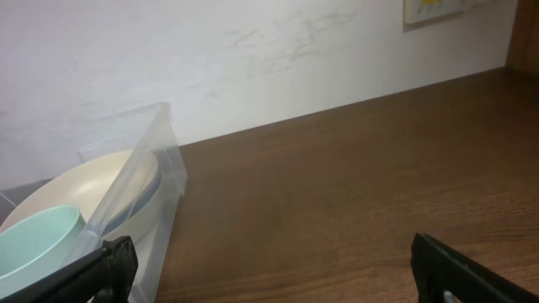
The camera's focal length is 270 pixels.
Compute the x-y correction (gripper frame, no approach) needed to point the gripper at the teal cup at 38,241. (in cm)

Move 19.9 cm to the left and 9.8 cm down.

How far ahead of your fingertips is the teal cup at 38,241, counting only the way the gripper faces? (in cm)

10.8 cm in the pointing direction.

